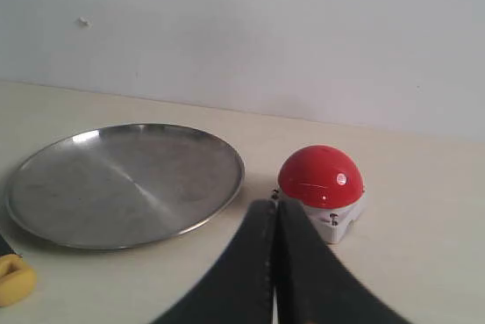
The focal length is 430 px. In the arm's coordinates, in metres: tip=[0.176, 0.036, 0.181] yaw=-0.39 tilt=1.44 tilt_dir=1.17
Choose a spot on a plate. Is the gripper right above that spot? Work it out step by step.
Plate: at (48, 216)
Going straight down, the gripper lands: below the image
Offset right in the image ≈ -0.216 m
Offset up in the image ≈ 0.253 m
Image right, in the arm's axes = (cos(yaw), sin(yaw)) = (cos(-0.39), sin(-0.39)) = (0.925, -0.380)
Image up, in the arm's axes = (-sin(yaw), cos(yaw)) = (0.380, 0.925)
Move = offset right · image right + offset up · image up = -0.216 · (0.925, -0.380) + 0.253 · (0.380, 0.925) = (-0.104, 0.316) m
New position = tip + move = (0.176, 0.036) + (-0.104, 0.316) = (0.072, 0.352) m
Distance to move = √((-0.104)² + 0.316²) = 0.333 m
Lined up (within 0.02 m)? 0.333 ≥ 0.02, so no
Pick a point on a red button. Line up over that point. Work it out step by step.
Red button: at (321, 177)
Going straight down, the gripper lands: below the image
Offset right in the image ≈ 0.056 m
Offset up in the image ≈ 0.260 m
Image right, in the arm's axes = (cos(yaw), sin(yaw)) = (cos(-0.39), sin(-0.39)) = (0.925, -0.380)
Image up, in the arm's axes = (-sin(yaw), cos(yaw)) = (0.380, 0.925)
Move = offset right · image right + offset up · image up = 0.056 · (0.925, -0.380) + 0.260 · (0.380, 0.925) = (0.151, 0.219) m
New position = tip + move = (0.176, 0.036) + (0.151, 0.219) = (0.327, 0.255) m
Distance to move = √(0.151² + 0.219²) = 0.266 m
Lined up to begin with (within 0.02 m)? 0.266 ≥ 0.02, so no
